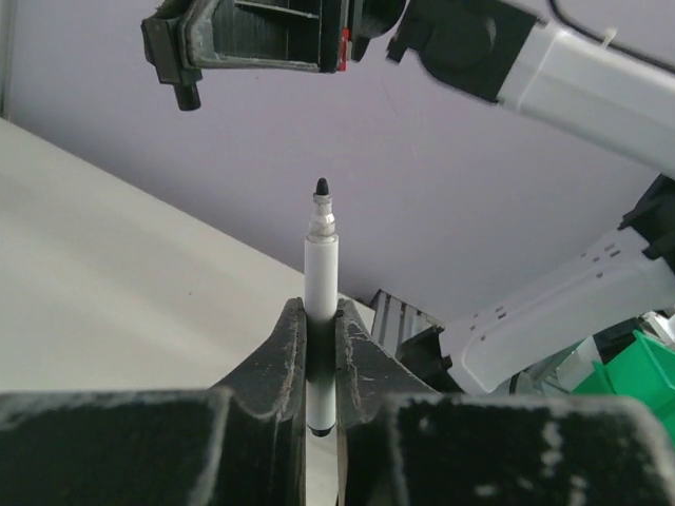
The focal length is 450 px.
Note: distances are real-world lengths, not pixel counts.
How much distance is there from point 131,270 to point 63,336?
0.133 m

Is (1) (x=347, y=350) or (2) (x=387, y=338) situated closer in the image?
(1) (x=347, y=350)

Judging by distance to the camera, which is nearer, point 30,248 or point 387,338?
point 30,248

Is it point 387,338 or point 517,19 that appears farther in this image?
point 387,338

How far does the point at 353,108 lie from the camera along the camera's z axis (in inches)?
26.01

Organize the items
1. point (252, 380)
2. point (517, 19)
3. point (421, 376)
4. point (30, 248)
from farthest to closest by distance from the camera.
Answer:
point (30, 248), point (421, 376), point (517, 19), point (252, 380)

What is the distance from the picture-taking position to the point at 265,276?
0.675 metres

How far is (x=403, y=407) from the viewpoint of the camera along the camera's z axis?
3.4cm

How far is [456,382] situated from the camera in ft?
1.377

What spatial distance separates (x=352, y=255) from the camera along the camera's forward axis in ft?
2.497

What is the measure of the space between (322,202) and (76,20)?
75.0 cm

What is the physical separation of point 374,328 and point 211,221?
0.328m

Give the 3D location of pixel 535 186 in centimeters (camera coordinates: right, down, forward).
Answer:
(29.1, -9.8, 67.0)

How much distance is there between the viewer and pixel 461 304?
773 millimetres

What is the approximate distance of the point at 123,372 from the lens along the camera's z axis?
1.445 feet

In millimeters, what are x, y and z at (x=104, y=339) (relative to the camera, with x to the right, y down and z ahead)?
(-240, 90, 461)

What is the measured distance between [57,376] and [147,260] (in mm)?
207

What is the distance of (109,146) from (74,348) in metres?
0.424

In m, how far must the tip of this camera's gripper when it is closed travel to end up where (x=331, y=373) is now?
0.063

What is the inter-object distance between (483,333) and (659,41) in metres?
0.453

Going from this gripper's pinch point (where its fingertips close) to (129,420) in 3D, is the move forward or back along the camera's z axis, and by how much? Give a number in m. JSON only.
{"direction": "back", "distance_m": 0.116}

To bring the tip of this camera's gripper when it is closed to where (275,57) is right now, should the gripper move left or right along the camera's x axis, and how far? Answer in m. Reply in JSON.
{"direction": "left", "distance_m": 0.024}

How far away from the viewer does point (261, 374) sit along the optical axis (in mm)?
84

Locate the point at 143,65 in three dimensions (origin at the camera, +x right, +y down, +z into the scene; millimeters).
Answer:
(-294, -284, 678)

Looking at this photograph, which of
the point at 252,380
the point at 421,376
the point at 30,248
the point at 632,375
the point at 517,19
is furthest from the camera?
the point at 632,375

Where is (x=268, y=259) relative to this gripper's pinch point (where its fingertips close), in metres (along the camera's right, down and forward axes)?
(-0.104, -0.007, 0.564)

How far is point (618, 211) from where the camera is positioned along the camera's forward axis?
668 mm
